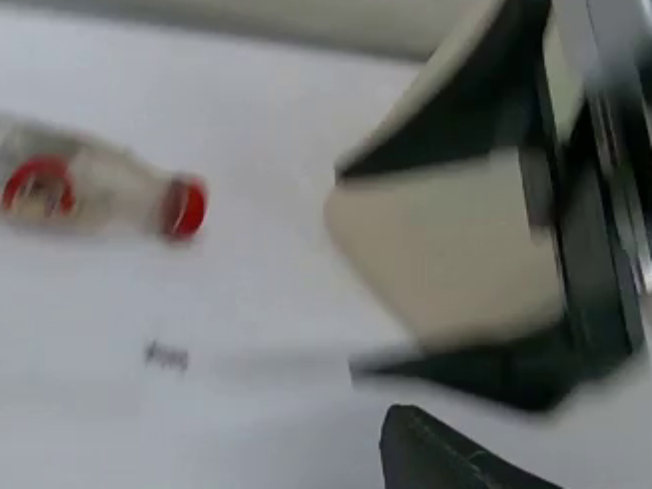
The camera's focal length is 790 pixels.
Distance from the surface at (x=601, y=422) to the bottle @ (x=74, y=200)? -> Approx. 47.5 cm
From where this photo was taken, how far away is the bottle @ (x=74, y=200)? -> Approx. 45.8 cm
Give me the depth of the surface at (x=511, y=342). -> Approx. 27.6 cm
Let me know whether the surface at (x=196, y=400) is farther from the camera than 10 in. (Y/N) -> Y
